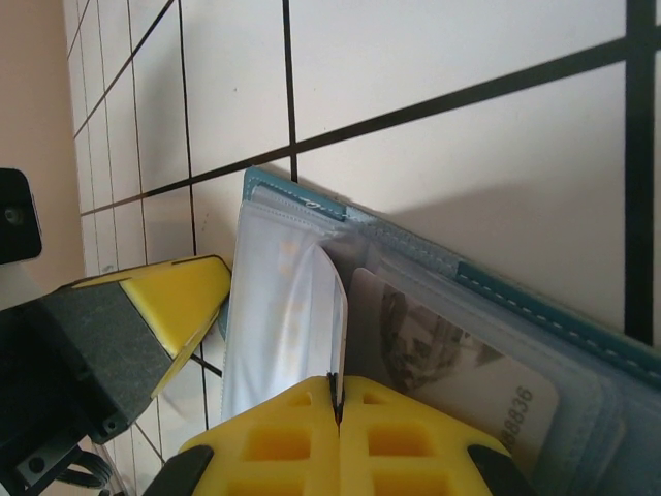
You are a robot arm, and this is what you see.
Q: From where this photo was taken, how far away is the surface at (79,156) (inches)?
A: That's 20.0 in.
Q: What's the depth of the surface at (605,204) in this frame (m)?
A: The surface at (605,204) sits about 0.070 m away.
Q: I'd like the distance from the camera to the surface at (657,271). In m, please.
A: Looks like 0.065 m.
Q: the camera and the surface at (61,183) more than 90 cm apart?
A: no
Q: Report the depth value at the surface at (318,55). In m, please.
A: Somewhere near 0.128 m.
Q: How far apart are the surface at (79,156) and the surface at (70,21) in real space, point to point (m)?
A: My estimate is 0.156 m.
